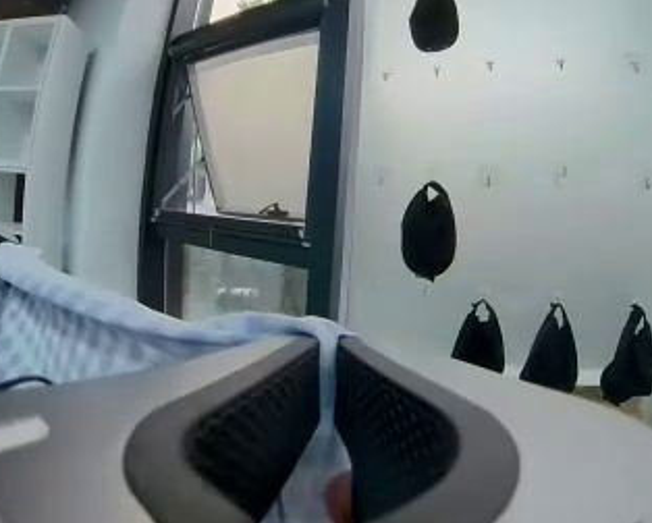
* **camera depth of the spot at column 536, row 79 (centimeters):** 62.1
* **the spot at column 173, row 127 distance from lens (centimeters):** 125.1
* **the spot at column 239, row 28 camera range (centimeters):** 96.0
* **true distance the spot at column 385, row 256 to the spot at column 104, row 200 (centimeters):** 113.2
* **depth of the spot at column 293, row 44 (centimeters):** 96.7
